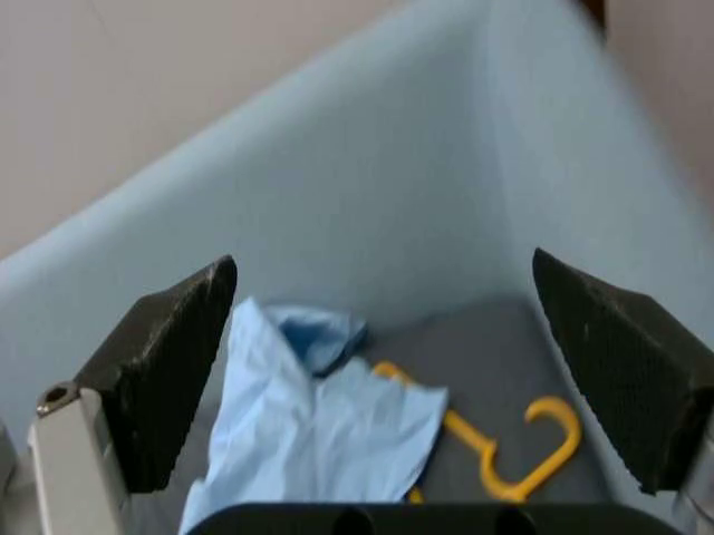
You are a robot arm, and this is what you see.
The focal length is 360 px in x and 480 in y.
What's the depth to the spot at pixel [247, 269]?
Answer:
The z-distance from the camera to the spot at pixel [247, 269] is 659 mm.
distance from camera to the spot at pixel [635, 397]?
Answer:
The distance from the camera to the spot at pixel [635, 397] is 82 mm.
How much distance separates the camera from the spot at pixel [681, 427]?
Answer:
Looking through the camera, the spot at pixel [681, 427] is about 72 mm away.
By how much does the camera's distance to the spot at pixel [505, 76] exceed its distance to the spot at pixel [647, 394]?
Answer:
The spot at pixel [505, 76] is more remote from the camera than the spot at pixel [647, 394] by 395 mm.
